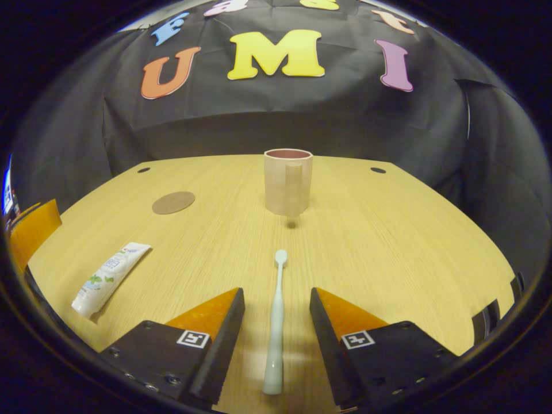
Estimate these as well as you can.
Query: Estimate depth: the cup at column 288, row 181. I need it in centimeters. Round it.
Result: 23 centimetres
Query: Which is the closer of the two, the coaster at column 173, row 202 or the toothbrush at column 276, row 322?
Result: The toothbrush
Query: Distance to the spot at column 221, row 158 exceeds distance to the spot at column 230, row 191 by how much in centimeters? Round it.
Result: 25 centimetres
